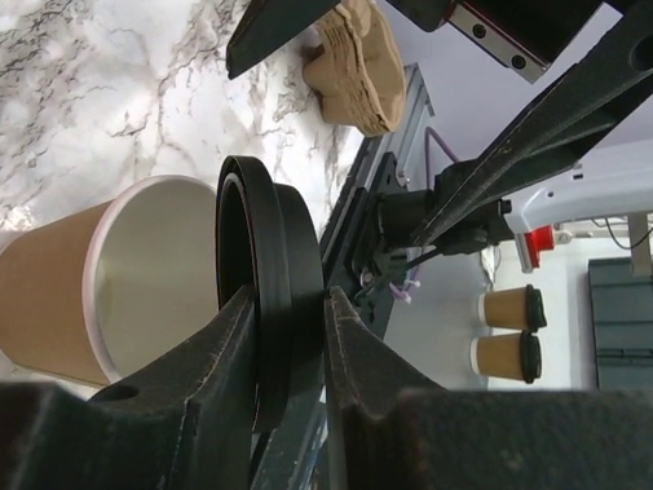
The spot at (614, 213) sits 44.8 centimeters from the camera.
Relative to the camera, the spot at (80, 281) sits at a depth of 15.3 centimeters.
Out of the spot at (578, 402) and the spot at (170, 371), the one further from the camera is the spot at (170, 371).
